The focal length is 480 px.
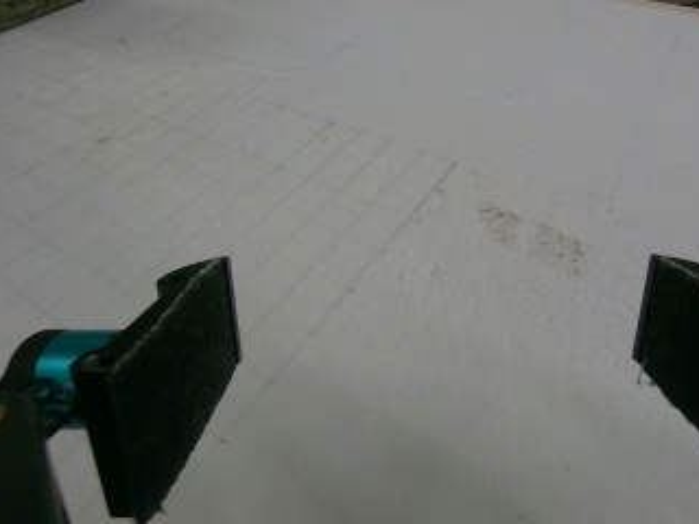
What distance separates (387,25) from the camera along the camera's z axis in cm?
36.0

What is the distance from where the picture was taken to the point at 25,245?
0.741 ft

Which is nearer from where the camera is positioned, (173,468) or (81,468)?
(173,468)

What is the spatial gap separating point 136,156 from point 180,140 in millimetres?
24

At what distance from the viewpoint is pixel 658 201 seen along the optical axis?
20.7 centimetres

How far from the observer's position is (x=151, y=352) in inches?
2.77

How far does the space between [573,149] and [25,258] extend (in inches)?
10.48

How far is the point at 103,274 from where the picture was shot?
20.9 centimetres

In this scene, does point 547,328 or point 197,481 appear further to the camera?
point 547,328

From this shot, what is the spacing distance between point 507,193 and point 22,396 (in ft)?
0.660

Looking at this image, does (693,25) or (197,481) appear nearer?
(197,481)

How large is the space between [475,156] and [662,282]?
16.7cm

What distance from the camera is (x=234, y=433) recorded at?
0.155m

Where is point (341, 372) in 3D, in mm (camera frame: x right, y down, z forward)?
(-2, 38, 166)

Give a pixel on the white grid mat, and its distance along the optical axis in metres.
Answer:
(383, 197), 0.226 metres

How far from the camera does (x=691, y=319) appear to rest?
0.078 metres

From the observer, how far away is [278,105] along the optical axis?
0.954 ft

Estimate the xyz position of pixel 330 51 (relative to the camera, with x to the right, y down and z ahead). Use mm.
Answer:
(-12, -149, 336)
